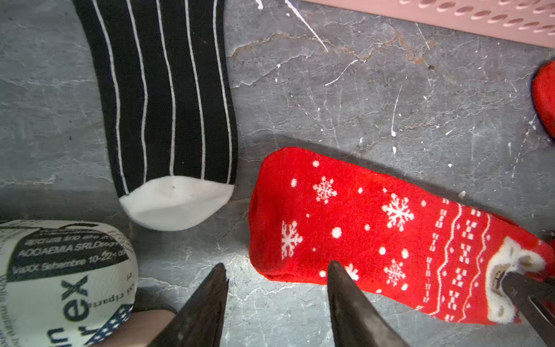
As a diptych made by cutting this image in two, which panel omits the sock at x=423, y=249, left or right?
left
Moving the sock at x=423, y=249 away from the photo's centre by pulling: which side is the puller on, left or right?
right
